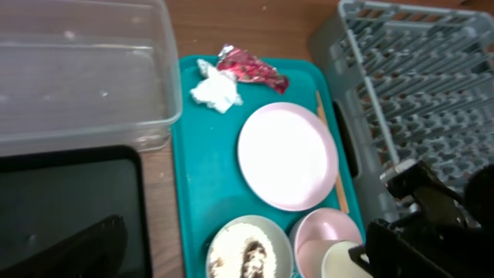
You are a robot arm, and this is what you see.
the white tissue sideways distance from gripper (centimeters)	left: 5.3
end effector to the white tissue axial (centimeters)	32.4
gripper tip distance to the pink bowl located at (326, 225) (centimeters)	35.0
